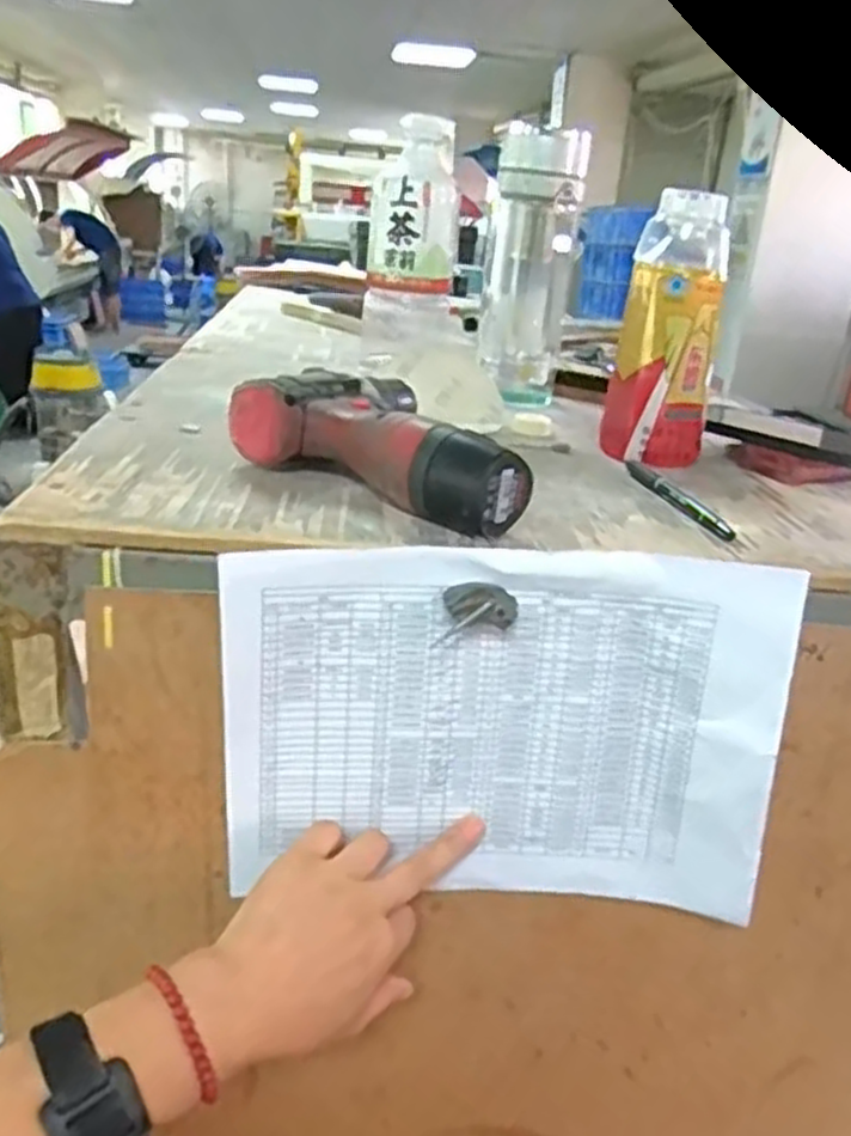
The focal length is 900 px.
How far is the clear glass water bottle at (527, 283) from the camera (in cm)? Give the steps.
Edges: (548, 128), (508, 404)
True size across the line of sight: about 24.9 cm
Apparent size = sqrt((548 - 508)^2 + (404 - 128)^2) = 279 px
Distance from the camera = focal length * true size / apparent size = 900 * 24.9 / 279 = 80.3 cm
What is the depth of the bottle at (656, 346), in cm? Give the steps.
Edges: (693, 189), (645, 466)
True size across the line of sight: about 20.0 cm
Apparent size = sqrt((693 - 645)^2 + (466 - 189)^2) = 281 px
Distance from the camera = focal length * true size / apparent size = 900 * 20.0 / 281 = 64.1 cm
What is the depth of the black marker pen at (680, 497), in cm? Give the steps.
Edges: (625, 463), (736, 539)
True size across the line of sight: about 8.7 cm
Apparent size = sqrt((736 - 625)^2 + (539 - 463)^2) = 135 px
Distance from the camera = focal length * true size / apparent size = 900 * 8.7 / 135 = 58.0 cm
